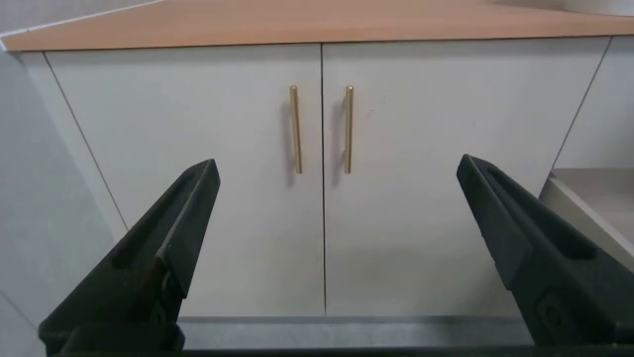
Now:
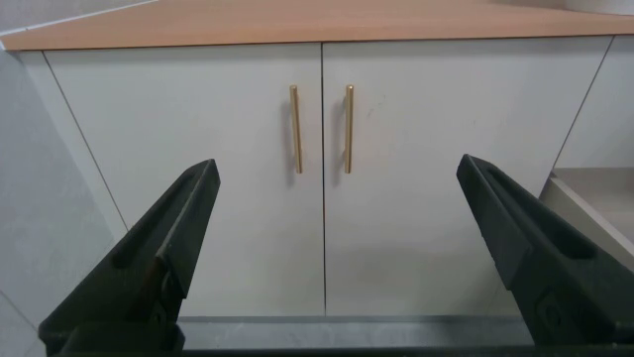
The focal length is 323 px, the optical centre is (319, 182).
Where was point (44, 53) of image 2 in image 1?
[45, 53]
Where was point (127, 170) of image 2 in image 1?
[127, 170]
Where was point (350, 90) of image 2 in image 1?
[349, 91]
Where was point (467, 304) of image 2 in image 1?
[467, 305]
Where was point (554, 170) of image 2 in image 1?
[553, 170]
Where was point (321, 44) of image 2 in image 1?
[321, 45]
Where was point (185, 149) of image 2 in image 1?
[185, 149]
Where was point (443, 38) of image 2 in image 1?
[442, 39]
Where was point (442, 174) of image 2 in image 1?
[442, 174]
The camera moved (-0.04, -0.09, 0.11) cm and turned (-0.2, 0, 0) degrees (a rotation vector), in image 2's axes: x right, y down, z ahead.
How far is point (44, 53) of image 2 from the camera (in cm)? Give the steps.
Same point in image 1: (45, 53)
Lens distortion: too large to triangulate
Estimated depth ~ 47.1 cm
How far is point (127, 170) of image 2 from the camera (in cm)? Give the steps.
Same point in image 1: (127, 170)
Lens distortion: small
Without the rotation = (127, 170) rotated by (0.2, 0, 0) degrees = (127, 169)
Disparity in y = 169 - 170 = -1 px, too small to triangulate
Estimated depth ~ 58.8 cm
